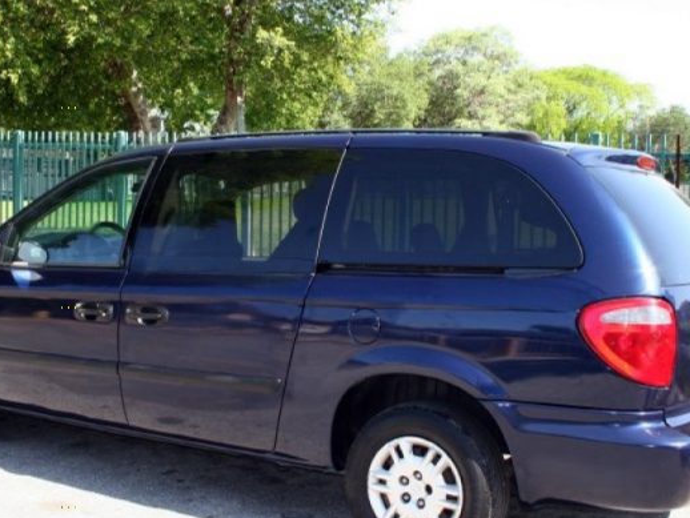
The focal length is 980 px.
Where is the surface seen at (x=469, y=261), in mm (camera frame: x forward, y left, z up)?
(4293, -546, -11)

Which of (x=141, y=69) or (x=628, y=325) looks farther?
(x=141, y=69)

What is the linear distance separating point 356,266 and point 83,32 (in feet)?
56.1

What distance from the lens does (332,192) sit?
4.74 metres

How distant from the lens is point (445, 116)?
237 ft

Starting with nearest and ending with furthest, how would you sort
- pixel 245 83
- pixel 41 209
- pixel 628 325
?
pixel 628 325, pixel 41 209, pixel 245 83

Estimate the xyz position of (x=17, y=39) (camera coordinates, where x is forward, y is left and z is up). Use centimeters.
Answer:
(2008, 679, 456)

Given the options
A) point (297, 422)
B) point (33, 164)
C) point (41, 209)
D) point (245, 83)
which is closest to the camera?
point (297, 422)

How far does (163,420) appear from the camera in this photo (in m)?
5.10

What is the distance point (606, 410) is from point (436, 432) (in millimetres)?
729

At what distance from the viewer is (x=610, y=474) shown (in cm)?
392

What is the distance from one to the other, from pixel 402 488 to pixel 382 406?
409 millimetres

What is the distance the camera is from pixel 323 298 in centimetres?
455

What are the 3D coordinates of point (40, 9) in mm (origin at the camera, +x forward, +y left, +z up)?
(20305, 6393, 5232)

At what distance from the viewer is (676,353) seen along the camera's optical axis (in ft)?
13.1

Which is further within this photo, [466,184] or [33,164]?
[33,164]

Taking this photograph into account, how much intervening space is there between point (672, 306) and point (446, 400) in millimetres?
1045

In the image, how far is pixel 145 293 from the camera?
16.8 feet

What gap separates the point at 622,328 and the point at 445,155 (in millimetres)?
1167

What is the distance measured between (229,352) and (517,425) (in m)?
1.49

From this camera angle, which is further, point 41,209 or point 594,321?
point 41,209

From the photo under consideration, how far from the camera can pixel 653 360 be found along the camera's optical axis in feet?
12.8

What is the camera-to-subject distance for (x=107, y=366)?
207 inches
